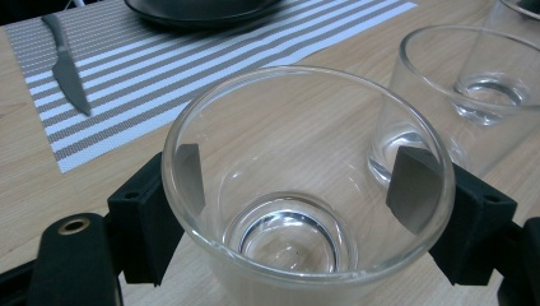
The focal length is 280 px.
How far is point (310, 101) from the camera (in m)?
0.12
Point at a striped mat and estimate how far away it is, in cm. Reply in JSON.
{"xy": [190, 63], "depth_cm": 28.6}
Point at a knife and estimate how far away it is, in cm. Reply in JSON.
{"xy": [68, 69], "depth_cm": 27.7}
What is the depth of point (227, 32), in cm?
32.6
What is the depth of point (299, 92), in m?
0.11
